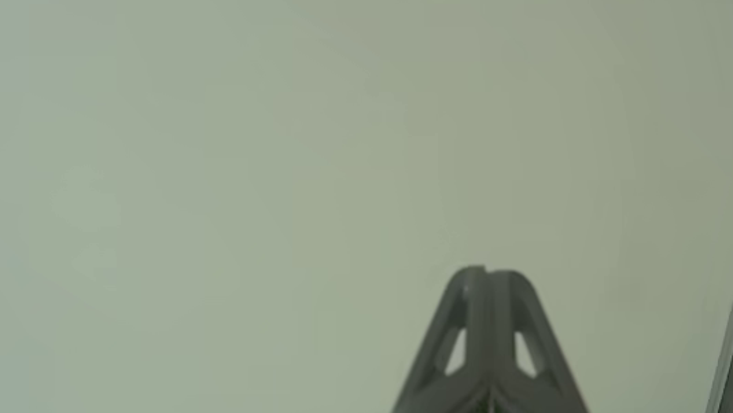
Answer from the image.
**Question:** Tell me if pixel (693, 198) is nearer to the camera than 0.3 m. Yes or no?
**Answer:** No

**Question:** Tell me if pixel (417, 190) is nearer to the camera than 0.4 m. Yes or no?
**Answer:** No

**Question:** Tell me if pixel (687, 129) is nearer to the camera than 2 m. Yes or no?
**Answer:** Yes

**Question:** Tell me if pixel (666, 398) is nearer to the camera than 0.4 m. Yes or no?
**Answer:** No

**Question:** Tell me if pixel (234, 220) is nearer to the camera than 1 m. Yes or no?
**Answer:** Yes

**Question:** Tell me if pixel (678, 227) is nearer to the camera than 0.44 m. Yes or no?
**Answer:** No

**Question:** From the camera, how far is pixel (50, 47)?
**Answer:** 0.773 m

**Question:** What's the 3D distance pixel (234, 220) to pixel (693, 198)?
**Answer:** 0.576 m

